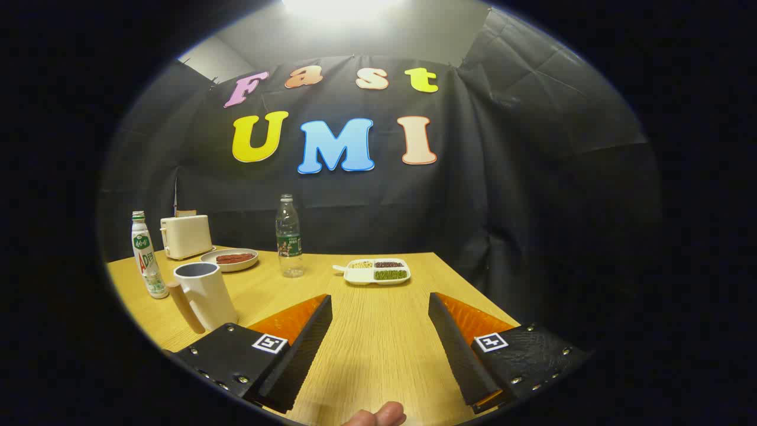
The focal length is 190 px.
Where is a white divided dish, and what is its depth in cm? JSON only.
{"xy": [358, 276], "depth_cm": 39.5}
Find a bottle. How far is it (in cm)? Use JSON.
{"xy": [287, 219], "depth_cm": 44.7}
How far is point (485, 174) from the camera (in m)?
0.815
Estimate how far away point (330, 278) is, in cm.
42.5
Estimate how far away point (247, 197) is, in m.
0.751
